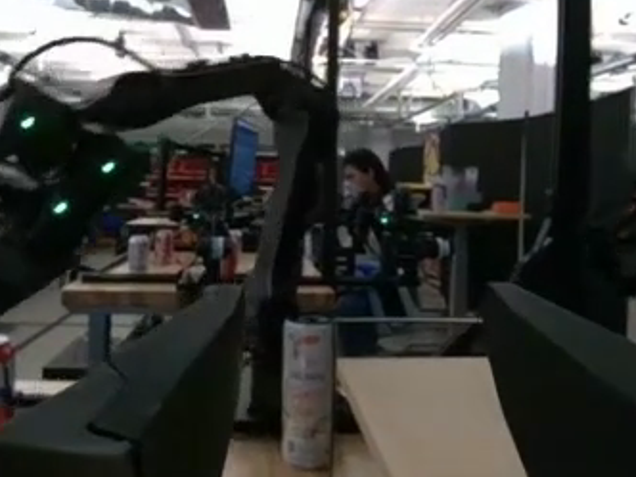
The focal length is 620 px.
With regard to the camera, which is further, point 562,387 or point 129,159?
point 129,159

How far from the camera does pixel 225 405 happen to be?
9.1cm

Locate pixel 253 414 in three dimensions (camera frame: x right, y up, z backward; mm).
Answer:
(-76, -208, -747)

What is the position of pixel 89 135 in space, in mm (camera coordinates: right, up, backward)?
(-218, 99, -585)

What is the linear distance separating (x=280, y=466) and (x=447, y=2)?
5.092 metres

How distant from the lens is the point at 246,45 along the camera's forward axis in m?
5.474

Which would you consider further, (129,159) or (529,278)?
(529,278)

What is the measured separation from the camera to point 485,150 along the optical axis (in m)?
4.171

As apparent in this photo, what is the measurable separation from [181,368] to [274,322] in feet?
2.224

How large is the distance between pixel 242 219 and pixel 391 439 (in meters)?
2.132

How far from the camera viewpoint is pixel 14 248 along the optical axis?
21.84 inches

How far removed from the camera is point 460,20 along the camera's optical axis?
5.154 metres

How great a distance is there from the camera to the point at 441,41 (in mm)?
5265

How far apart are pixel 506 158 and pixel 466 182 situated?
303 mm

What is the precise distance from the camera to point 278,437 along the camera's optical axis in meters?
0.743

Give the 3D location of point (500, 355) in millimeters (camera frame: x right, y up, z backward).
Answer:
(29, -19, -100)

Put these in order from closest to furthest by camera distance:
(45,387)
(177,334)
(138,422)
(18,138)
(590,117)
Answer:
(138,422), (177,334), (18,138), (590,117), (45,387)

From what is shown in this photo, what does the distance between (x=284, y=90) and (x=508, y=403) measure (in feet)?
2.198

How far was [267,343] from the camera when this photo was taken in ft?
2.456

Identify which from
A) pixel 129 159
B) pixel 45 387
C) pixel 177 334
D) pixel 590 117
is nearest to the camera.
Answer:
pixel 177 334

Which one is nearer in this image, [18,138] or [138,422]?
[138,422]

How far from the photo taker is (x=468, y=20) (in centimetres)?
517.9
